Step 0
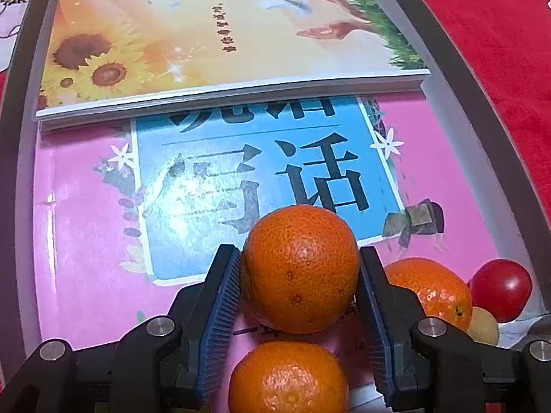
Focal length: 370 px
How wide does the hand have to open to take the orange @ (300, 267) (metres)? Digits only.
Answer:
0.035
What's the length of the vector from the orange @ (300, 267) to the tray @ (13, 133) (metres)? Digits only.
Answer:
0.124
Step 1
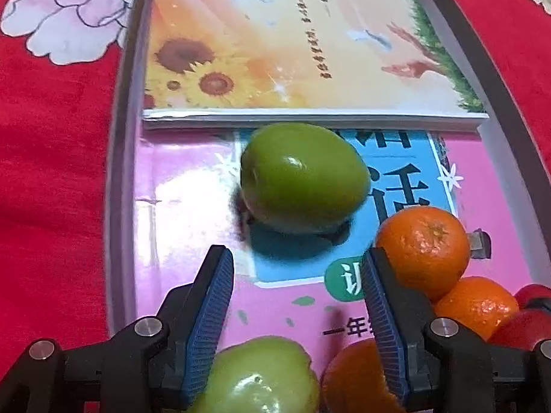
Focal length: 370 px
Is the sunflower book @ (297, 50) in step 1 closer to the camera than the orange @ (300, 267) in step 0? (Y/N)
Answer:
N
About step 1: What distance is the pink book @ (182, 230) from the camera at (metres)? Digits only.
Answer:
0.146
